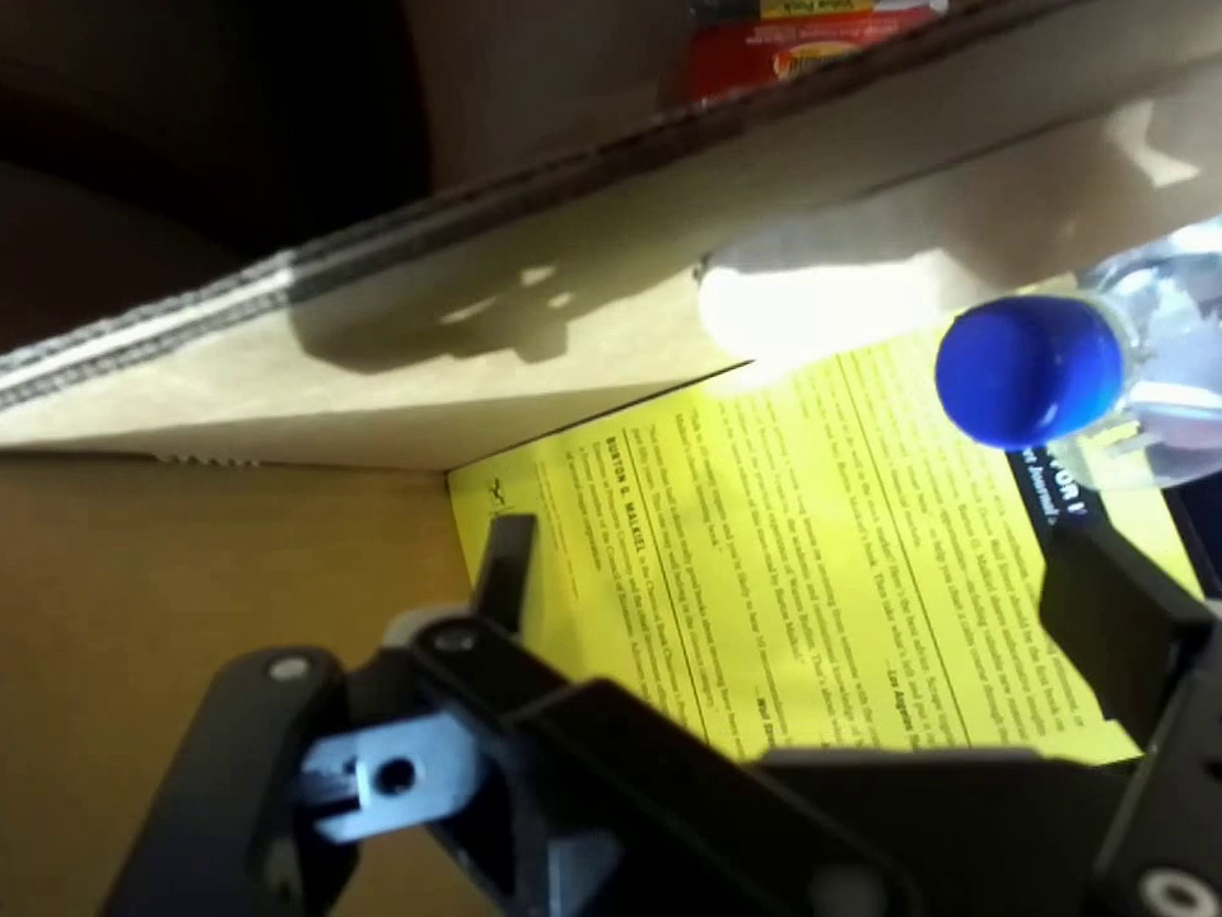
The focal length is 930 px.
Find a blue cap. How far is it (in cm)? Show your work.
Location: (1027, 364)
Opposite edges: (941, 398), (1118, 339)
Size in pixels = √((1118 - 941)² + (398 - 339)²) = 187 px
Actual size ≈ 3.4 cm
Depth = focal length × actual size / size in pixels = 930 × 3.4 / 187 = 16.9 cm
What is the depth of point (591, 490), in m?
0.31
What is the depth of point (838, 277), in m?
0.16
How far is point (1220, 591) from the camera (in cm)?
27.6
